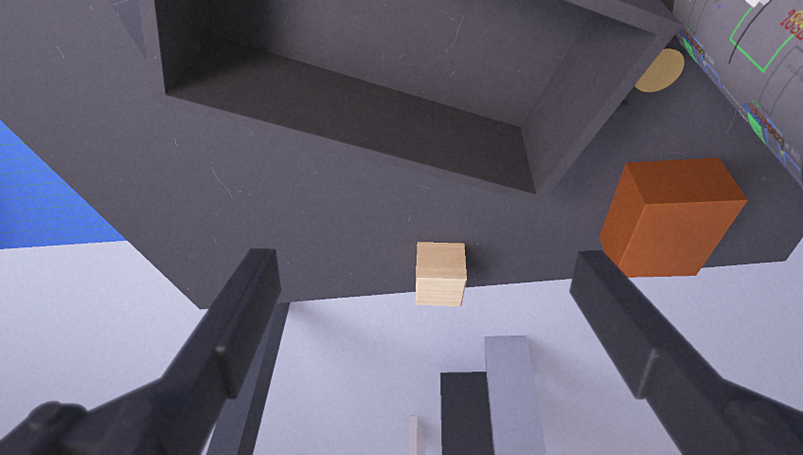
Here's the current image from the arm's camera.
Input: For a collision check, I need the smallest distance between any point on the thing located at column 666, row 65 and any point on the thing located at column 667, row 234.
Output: About 5 cm
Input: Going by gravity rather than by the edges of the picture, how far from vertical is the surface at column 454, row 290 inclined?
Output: About 90 degrees
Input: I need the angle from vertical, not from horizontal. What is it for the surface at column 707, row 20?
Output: About 0 degrees
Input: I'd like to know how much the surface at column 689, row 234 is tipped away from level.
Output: About 0 degrees
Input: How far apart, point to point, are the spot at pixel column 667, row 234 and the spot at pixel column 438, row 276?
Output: About 15 cm
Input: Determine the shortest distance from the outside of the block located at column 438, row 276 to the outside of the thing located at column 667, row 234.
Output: About 10 cm
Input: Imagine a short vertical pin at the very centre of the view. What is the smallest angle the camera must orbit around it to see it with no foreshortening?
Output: About 42 degrees
